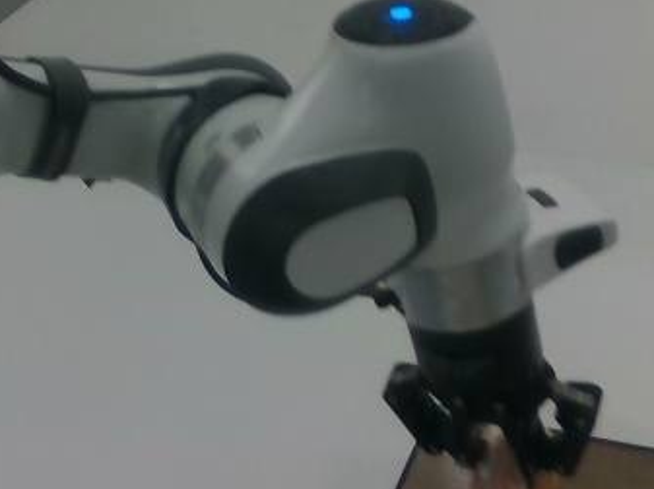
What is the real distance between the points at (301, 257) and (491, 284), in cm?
12.6
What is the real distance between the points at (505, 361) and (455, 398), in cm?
5.9
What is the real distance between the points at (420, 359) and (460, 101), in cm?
18.9
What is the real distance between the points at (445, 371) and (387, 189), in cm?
16.4
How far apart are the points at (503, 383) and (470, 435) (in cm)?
7.8
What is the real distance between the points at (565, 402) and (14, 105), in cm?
36.7
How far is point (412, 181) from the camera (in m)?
0.575
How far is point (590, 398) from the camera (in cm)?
69.4
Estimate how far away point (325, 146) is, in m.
0.569
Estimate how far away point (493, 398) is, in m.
0.706
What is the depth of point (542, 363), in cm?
69.4
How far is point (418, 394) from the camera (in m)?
0.750
